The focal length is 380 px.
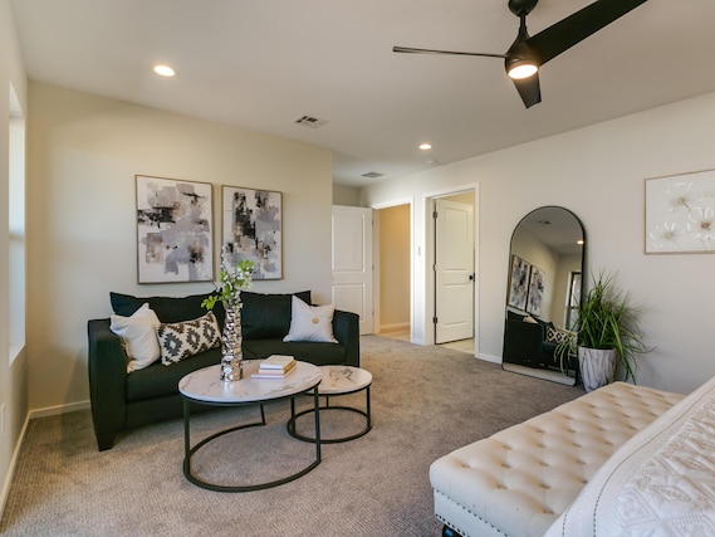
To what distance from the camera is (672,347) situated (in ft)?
10.1

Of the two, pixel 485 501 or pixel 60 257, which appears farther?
pixel 60 257

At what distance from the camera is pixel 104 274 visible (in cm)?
314

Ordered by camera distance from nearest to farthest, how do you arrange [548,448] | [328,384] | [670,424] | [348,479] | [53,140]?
1. [670,424]
2. [548,448]
3. [348,479]
4. [328,384]
5. [53,140]

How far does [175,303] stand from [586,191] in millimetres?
3902

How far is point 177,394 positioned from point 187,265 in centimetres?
128

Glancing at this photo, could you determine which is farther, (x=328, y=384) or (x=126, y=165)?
(x=126, y=165)

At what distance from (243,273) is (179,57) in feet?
4.93

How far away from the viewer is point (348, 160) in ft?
15.9

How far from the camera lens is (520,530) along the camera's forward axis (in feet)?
3.65

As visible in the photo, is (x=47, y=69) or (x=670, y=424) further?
(x=47, y=69)

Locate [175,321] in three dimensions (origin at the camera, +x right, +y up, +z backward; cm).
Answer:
(-146, -42, -311)

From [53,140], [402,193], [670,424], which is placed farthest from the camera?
[402,193]

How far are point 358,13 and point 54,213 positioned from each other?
8.68ft

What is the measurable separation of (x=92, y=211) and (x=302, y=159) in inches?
79.8

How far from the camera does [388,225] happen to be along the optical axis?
655 cm

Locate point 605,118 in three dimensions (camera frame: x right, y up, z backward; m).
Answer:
(2.27, 1.37, -3.41)

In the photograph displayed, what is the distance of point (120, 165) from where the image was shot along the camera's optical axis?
3.21 metres

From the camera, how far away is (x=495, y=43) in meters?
2.26

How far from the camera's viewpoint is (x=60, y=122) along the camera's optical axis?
2.99 metres

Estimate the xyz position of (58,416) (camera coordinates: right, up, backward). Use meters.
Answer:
(-2.23, -1.11, -2.92)

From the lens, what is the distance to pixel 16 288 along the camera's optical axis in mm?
2766

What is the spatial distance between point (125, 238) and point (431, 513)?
3.04 m
